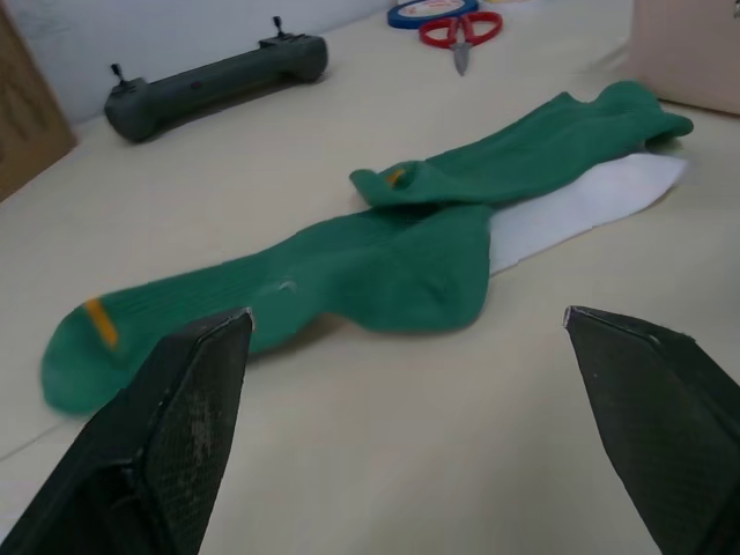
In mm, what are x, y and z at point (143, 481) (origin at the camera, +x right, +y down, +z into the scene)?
(-28, 25, 56)

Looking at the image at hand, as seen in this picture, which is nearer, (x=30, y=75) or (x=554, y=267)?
(x=554, y=267)

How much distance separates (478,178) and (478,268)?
8.3 centimetres

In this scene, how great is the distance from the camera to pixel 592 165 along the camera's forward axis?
25.9cm

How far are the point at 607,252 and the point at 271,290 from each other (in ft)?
0.517

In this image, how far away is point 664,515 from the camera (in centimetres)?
7.1

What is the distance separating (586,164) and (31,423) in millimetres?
310

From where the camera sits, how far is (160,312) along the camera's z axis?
22.3 cm

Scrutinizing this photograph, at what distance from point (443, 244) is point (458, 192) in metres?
0.046

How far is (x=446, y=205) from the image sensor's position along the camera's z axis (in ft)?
0.814

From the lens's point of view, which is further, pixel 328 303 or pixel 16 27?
pixel 16 27

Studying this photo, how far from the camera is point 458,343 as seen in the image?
7.42 inches

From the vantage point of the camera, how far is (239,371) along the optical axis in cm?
9.3

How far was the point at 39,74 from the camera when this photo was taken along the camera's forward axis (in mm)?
448

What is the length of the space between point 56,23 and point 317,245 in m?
0.469

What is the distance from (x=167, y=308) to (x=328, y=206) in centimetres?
11.7

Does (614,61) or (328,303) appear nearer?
(328,303)

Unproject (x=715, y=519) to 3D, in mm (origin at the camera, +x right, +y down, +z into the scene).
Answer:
(46, 33, 60)

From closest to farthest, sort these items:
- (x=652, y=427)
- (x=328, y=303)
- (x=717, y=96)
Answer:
1. (x=652, y=427)
2. (x=328, y=303)
3. (x=717, y=96)

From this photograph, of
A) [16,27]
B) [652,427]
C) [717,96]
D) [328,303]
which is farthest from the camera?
[16,27]

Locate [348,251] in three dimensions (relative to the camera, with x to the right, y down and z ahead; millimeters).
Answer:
(-11, -11, 217)

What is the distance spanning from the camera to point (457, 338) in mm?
191

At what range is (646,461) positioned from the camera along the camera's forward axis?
0.074 meters
